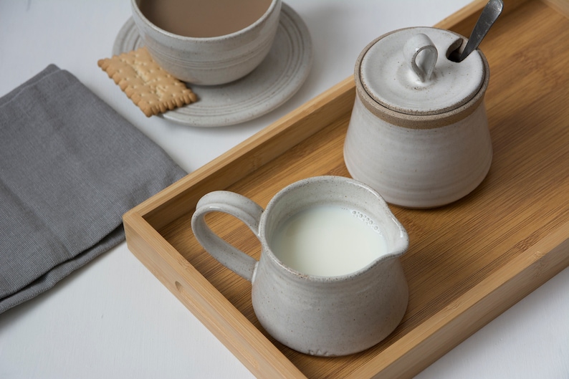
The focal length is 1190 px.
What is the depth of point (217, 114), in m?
0.834
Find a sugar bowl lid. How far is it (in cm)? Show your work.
Position in the image: (421, 72)
Edges: (356, 69), (484, 76)
Size in pixels = √((484 − 356)² + (76 − 69)²) = 128 px
Actual size ≈ 7.6 cm
Depth = focal length × actual size ÷ size in pixels = 1190 × 7.6 ÷ 128 = 70.7 cm
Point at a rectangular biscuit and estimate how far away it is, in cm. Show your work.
Position in the image: (147, 82)
Edges: (99, 59), (185, 104)
Size in pixels = √((185 − 99)² + (104 − 59)²) = 97 px
Actual size ≈ 6.9 cm
Depth = focal length × actual size ÷ size in pixels = 1190 × 6.9 ÷ 97 = 84.6 cm
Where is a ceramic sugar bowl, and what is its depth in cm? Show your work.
Position in the image: (418, 119)
Edges: (418, 27), (420, 206)
Size in pixels = √((420 − 418)² + (206 − 27)²) = 179 px
Actual size ≈ 10.8 cm
Depth = focal length × actual size ÷ size in pixels = 1190 × 10.8 ÷ 179 = 71.8 cm
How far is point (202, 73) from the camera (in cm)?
81.8
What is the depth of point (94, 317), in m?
0.756
